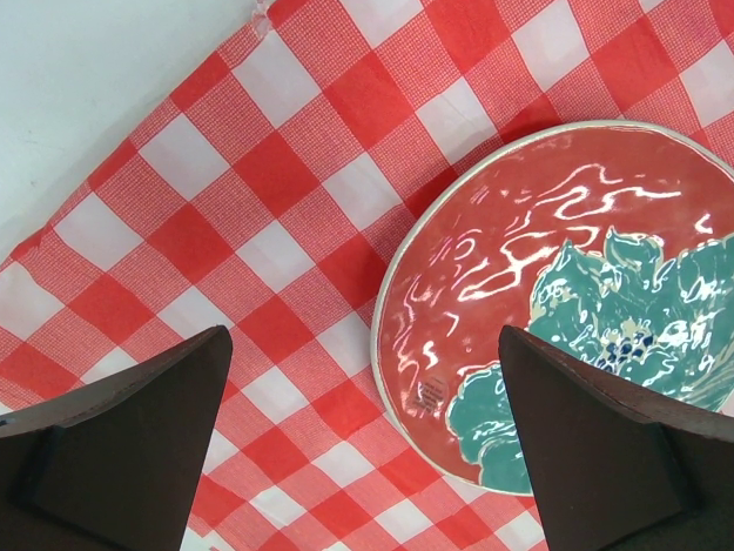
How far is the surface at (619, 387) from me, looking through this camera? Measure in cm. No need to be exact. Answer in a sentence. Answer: Measured from the camera, the surface at (619, 387) is 9 cm away.
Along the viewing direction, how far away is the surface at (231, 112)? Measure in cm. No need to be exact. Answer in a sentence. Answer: The estimated depth of the surface at (231, 112) from the camera is 21 cm.
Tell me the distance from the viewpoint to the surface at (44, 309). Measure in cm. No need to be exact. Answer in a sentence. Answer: In camera coordinates, the surface at (44, 309) has a depth of 23 cm.
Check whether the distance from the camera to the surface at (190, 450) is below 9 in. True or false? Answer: true
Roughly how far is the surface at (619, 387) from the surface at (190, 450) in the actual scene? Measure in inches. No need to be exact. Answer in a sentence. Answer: The 3D distance between the surface at (619, 387) and the surface at (190, 450) comes to 4 in.
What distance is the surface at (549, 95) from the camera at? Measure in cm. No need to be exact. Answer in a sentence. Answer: Relative to the camera, the surface at (549, 95) sits at a depth of 22 cm.
